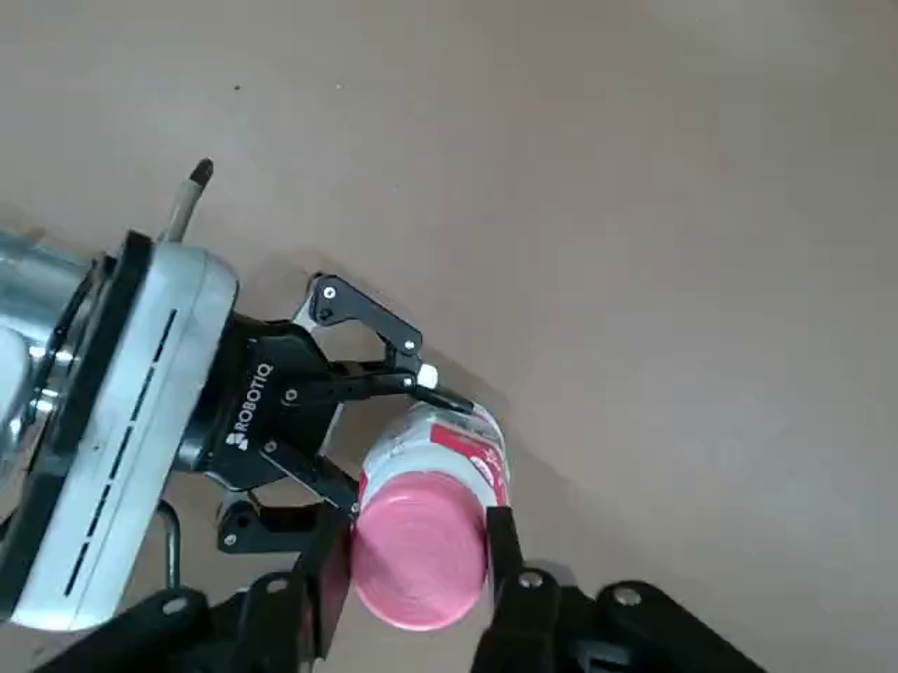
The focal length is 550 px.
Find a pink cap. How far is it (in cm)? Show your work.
Position in the image: (418, 546)
Edge pixels: (419, 473), (419, 630)
Apparent size = 630 − 473 = 157 px
True size ≈ 3.9 cm
Depth = focal length × true size ÷ apparent size = 550 × 3.9 ÷ 157 = 13.7 cm
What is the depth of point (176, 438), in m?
0.155
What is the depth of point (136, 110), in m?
0.362
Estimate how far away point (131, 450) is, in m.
0.148
